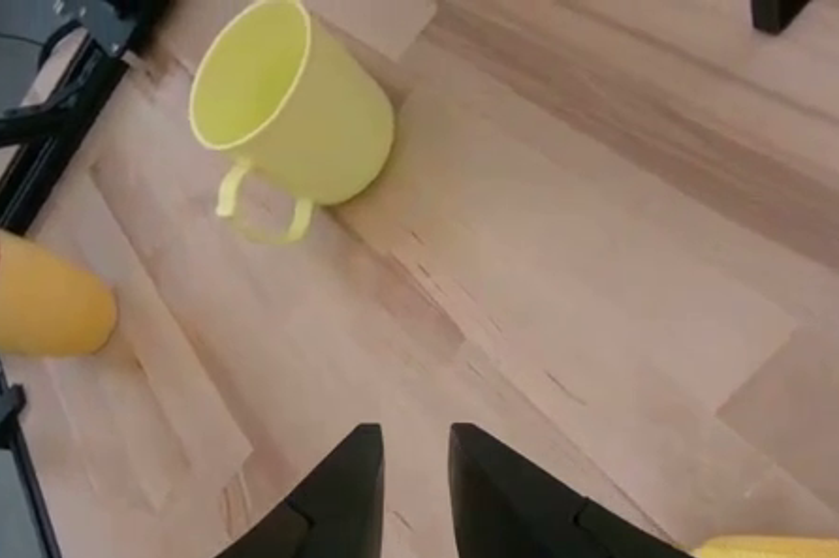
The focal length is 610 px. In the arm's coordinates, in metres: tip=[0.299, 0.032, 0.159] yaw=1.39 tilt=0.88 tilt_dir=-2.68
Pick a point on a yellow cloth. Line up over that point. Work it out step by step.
Yellow cloth: pixel (744, 555)
Where the gripper would land: (647, 494)
Error right in the picture ≈ 0.032 m
Error up in the picture ≈ -0.023 m
Picture right, in the arm's axes = (cos(yaw), sin(yaw)) = (cos(1.39), sin(1.39)) = (0.180, 0.984)
Picture up, in the arm's axes = (-sin(yaw), cos(yaw)) = (-0.984, 0.180)
Move = error right × picture right + error up × picture up = 0.032 × (0.180, 0.984) + (-0.023) × (-0.984, 0.180) = (0.028, 0.027) m
New position = tip + move = (0.299, 0.032) + (0.028, 0.027) = (0.327, 0.059) m
Length of the move = √(0.028² + 0.027²) = 0.039 m
Already lined up (within 0.02 m)? 0.039 ≥ 0.02, so no
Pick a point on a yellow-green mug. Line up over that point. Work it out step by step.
Yellow-green mug: pixel (288, 104)
Where the gripper would land: (647, 494)
Error right in the picture ≈ -0.120 m
Error up in the picture ≈ 0.182 m
Picture right, in the arm's axes = (cos(yaw), sin(yaw)) = (cos(1.39), sin(1.39)) = (0.180, 0.984)
Picture up, in the arm's axes = (-sin(yaw), cos(yaw)) = (-0.984, 0.180)
Move = error right × picture right + error up × picture up = -0.120 × (0.180, 0.984) + 0.182 × (-0.984, 0.180) = (-0.201, -0.085) m
New position = tip + move = (0.299, 0.032) + (-0.201, -0.085) = (0.098, -0.053) m
Length of the move = √((-0.201)² + (-0.085)²) = 0.218 m
Already lined up (within 0.02 m)? 0.218 ≥ 0.02, so no
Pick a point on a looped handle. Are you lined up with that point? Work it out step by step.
Looped handle: pixel (230, 186)
Where the gripper would land: (647, 494)
Error right in the picture ≈ -0.167 m
Error up in the picture ≈ 0.158 m
Picture right, in the arm's axes = (cos(yaw), sin(yaw)) = (cos(1.39), sin(1.39)) = (0.180, 0.984)
Picture up, in the arm's axes = (-sin(yaw), cos(yaw)) = (-0.984, 0.180)
Move = error right × picture right + error up × picture up = -0.167 × (0.180, 0.984) + 0.158 × (-0.984, 0.180) = (-0.186, -0.136) m
New position = tip + move = (0.299, 0.032) + (-0.186, -0.136) = (0.113, -0.104) m
Length of the move = √((-0.186)² + (-0.136)²) = 0.230 m
Lined up (within 0.02 m)? 0.230 ≥ 0.02, so no
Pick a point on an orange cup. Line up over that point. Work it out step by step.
Orange cup: pixel (25, 303)
Where the gripper would land: (647, 494)
Error right in the picture ≈ -0.374 m
Error up in the picture ≈ 0.138 m
Picture right, in the arm's axes = (cos(yaw), sin(yaw)) = (cos(1.39), sin(1.39)) = (0.180, 0.984)
Picture up, in the arm's axes = (-sin(yaw), cos(yaw)) = (-0.984, 0.180)
Move = error right × picture right + error up × picture up = -0.374 × (0.180, 0.984) + 0.138 × (-0.984, 0.180) = (-0.203, -0.343) m
New position = tip + move = (0.299, 0.032) + (-0.203, -0.343) = (0.096, -0.311) m
Length of the move = √((-0.203)² + (-0.343)²) = 0.399 m
Already lined up (within 0.02 m)? 0.399 ≥ 0.02, so no
